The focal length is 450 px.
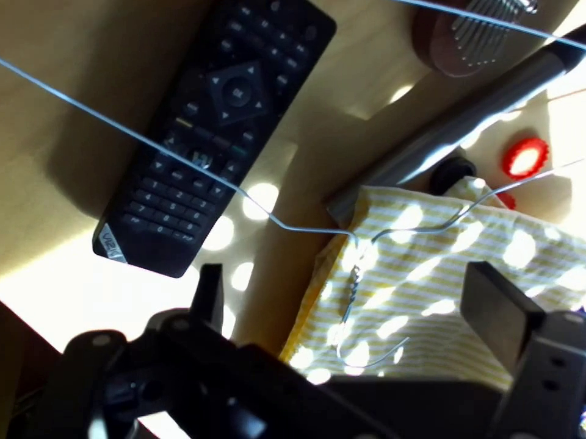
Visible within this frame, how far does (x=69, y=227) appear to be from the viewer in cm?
24.8

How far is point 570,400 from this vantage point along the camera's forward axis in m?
0.084

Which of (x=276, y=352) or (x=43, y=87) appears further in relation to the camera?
(x=276, y=352)

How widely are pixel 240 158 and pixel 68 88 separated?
90mm

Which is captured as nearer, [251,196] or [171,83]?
[171,83]

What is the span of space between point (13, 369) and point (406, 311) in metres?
0.728

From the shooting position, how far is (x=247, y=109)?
21.7cm

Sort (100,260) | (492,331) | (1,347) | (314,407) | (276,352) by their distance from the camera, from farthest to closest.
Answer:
1. (1,347)
2. (276,352)
3. (100,260)
4. (492,331)
5. (314,407)

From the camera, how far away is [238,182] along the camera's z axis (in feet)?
0.781

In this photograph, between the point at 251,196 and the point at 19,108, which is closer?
the point at 19,108

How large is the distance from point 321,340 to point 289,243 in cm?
6.9

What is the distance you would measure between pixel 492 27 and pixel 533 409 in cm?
22.0

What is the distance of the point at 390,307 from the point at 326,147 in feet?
0.398

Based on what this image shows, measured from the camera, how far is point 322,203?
11.66 inches

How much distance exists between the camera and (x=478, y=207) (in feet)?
1.004

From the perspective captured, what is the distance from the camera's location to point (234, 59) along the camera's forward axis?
204 mm

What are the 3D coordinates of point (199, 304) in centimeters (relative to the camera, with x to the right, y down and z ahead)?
(-2.7, 2.4, 12.6)

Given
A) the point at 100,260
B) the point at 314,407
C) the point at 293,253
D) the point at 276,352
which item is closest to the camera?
the point at 314,407

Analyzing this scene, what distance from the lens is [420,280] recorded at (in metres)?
0.312

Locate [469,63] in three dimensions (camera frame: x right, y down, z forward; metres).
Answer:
(0.095, -0.085, 0.251)

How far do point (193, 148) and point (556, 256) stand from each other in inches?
10.97

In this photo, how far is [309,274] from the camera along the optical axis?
325mm

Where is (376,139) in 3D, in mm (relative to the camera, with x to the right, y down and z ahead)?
(51, -50, 284)
